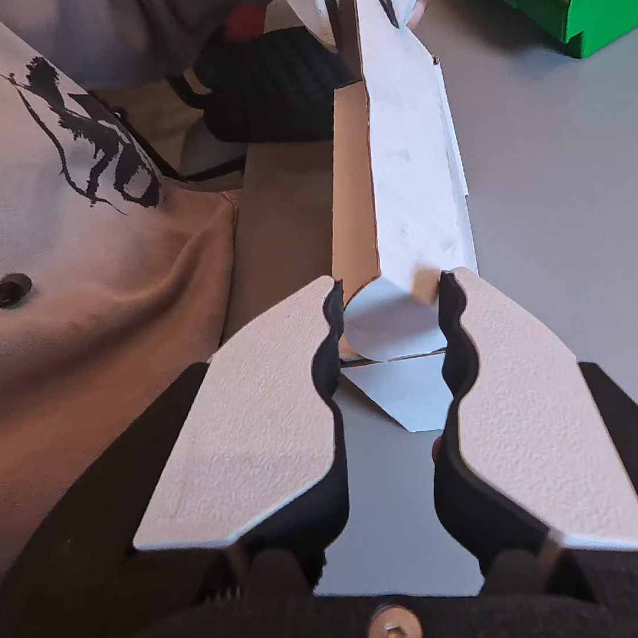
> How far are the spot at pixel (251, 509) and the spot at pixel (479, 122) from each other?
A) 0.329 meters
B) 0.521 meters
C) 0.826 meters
A)
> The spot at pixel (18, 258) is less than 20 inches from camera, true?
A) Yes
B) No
A)
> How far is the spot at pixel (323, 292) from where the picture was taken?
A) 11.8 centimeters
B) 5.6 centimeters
A)
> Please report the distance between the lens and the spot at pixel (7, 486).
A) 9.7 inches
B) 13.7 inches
A)
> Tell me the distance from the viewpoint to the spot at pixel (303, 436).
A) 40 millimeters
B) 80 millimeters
B)
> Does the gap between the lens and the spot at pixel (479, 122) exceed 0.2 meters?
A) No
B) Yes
B)
